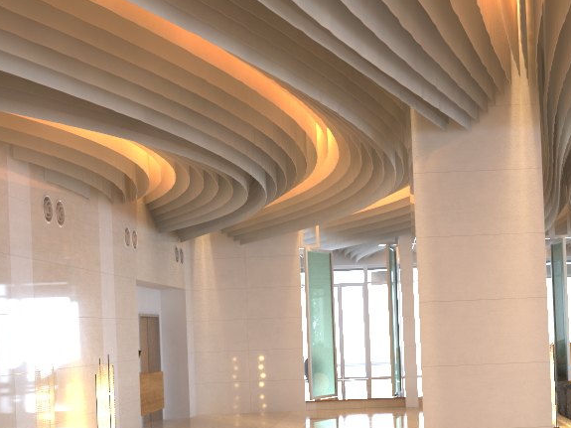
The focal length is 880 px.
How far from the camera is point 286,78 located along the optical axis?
6.79m

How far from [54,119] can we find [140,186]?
688 cm

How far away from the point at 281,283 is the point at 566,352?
6.15 metres

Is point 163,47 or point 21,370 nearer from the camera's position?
point 163,47

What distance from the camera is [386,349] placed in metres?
25.3

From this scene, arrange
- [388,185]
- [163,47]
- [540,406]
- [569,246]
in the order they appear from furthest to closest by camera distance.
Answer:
[569,246] > [388,185] > [540,406] > [163,47]

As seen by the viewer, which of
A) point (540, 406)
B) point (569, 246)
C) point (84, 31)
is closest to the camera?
point (84, 31)

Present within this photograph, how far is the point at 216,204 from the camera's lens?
13852 millimetres

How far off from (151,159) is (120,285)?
216 cm

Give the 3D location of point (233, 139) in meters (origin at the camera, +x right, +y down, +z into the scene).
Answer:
(-0.52, -0.76, 9.45)

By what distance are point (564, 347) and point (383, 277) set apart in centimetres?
830

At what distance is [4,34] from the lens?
6322 mm

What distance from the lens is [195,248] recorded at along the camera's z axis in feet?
61.6

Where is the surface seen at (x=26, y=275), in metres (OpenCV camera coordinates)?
(-2.91, 0.72, 10.35)

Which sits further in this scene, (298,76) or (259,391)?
(259,391)

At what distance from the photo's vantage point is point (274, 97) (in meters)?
9.04

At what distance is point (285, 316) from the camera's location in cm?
1838

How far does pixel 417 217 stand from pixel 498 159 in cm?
96

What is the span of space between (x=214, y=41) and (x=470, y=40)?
2128 mm

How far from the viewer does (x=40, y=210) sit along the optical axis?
10.9m

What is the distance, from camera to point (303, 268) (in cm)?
1913

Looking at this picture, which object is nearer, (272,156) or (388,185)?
(272,156)

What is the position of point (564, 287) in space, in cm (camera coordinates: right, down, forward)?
(580, 150, 1782)
